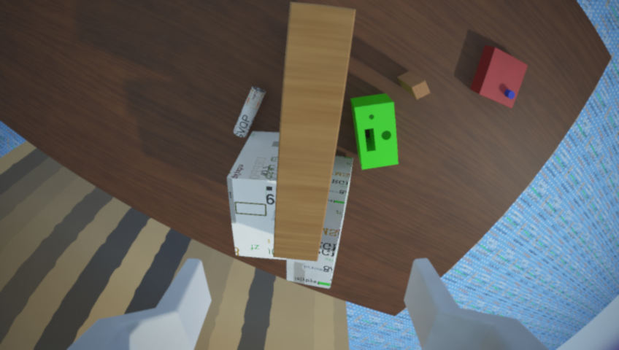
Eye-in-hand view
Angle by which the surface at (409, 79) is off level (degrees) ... 90
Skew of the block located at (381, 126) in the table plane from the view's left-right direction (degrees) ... 79
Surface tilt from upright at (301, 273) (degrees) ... 80
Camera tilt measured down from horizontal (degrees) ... 61
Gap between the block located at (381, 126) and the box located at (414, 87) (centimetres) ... 2.2
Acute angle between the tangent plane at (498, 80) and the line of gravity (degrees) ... 90
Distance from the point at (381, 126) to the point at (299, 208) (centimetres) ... 20.7
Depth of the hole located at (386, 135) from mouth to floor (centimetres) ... 1.1
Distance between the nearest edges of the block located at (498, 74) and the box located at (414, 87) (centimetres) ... 8.3
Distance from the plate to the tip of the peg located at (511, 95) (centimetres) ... 1.0
